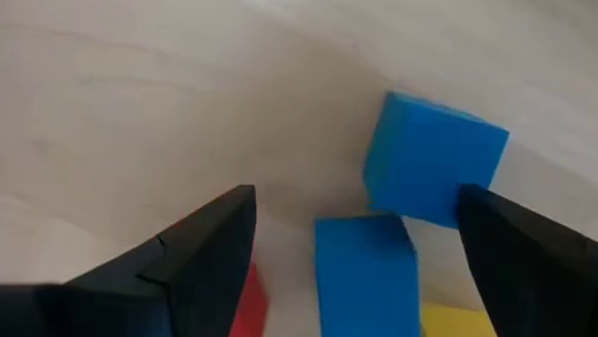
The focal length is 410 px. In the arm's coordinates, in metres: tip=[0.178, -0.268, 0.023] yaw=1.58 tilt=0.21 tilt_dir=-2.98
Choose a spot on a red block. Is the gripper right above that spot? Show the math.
Red block: pixel (256, 300)
Spot straight below the gripper: (351, 171)
Offset right in the picture ≈ -0.032 m
Offset up in the picture ≈ -0.043 m
Picture right, in the arm's axes = (cos(yaw), sin(yaw)) = (cos(1.58), sin(1.58)) = (-0.009, 1.000)
Picture up, in the arm's axes = (-sin(yaw), cos(yaw)) = (-1.000, -0.009)
Move = offset right * picture right + offset up * picture up = -0.032 * (-0.009, 1.000) + (-0.043) * (-1.000, -0.009) = (0.043, -0.032) m
Target = tip + move = (0.178, -0.268) + (0.043, -0.032) = (0.221, -0.300) m
Length of the move = sqrt(0.043^2 + (-0.032)^2) = 0.054 m
Lined up (within 0.02 m)? 0.054 >= 0.02, so no
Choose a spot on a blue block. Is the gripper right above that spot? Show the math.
Blue block: pixel (365, 261)
Spot straight below the gripper: (351, 171)
Offset right in the picture ≈ 0.003 m
Offset up in the picture ≈ -0.019 m
Picture right, in the arm's axes = (cos(yaw), sin(yaw)) = (cos(1.58), sin(1.58)) = (-0.009, 1.000)
Picture up, in the arm's axes = (-sin(yaw), cos(yaw)) = (-1.000, -0.009)
Move = offset right * picture right + offset up * picture up = 0.003 * (-0.009, 1.000) + (-0.019) * (-1.000, -0.009) = (0.019, 0.003) m
Target = tip + move = (0.178, -0.268) + (0.019, 0.003) = (0.197, -0.265) m
Length of the move = sqrt(0.019^2 + 0.003^2) = 0.019 m
Lined up (within 0.02 m)? 0.019 < 0.02, so yes
